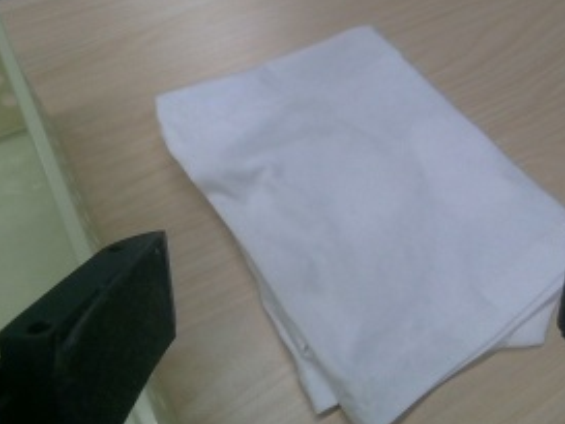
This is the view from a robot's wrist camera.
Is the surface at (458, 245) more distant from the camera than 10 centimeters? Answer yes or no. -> Yes.
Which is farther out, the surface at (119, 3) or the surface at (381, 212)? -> The surface at (119, 3).
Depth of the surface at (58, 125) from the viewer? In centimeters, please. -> 30.5 centimeters.
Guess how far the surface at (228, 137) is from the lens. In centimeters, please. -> 26.6 centimeters.
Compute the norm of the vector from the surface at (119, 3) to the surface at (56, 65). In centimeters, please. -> 8.0 centimeters.
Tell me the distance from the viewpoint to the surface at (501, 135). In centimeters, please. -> 28.6 centimeters.
